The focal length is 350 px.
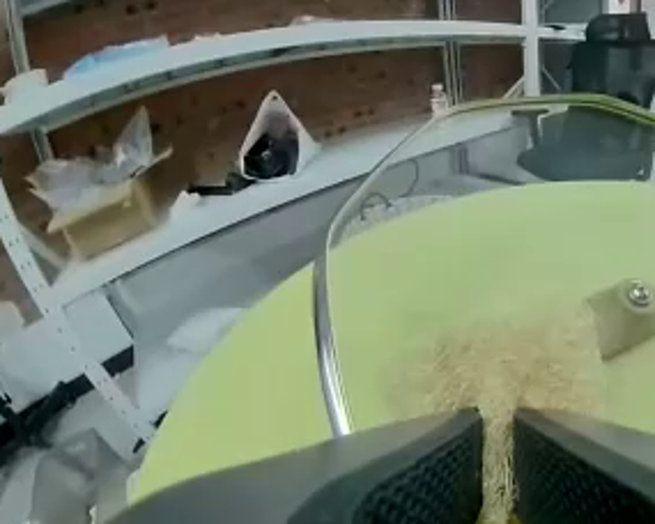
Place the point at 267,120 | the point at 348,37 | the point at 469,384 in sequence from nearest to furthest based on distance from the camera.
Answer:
the point at 469,384
the point at 348,37
the point at 267,120

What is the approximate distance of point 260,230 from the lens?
1.775m

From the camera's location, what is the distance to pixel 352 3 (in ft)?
5.036

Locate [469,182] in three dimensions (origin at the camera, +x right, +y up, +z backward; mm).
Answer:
(820, 483, -1925)

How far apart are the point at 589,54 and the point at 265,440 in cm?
196.9

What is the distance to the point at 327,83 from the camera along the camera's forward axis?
1664mm

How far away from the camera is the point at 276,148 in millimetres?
1195

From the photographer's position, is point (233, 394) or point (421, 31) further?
point (421, 31)

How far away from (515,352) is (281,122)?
121.0 cm

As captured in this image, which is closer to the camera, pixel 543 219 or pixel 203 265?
pixel 543 219

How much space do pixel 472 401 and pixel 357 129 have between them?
184.7 centimetres

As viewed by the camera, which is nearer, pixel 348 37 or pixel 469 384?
pixel 469 384

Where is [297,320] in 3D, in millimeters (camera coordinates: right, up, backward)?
(-23, -44, -278)

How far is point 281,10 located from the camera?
1.444 meters

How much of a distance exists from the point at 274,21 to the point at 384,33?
69.2cm

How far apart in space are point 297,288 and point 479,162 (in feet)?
7.022

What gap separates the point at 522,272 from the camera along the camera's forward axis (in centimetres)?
23.0

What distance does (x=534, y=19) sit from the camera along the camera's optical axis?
1.215 metres

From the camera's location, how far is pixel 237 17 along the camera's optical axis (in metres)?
1.394

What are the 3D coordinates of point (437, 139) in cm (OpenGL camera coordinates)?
(41.4, 50.0, -130.5)

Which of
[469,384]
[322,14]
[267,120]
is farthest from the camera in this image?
[322,14]

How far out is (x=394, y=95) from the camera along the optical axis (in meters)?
1.816

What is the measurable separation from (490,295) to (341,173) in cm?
92.3
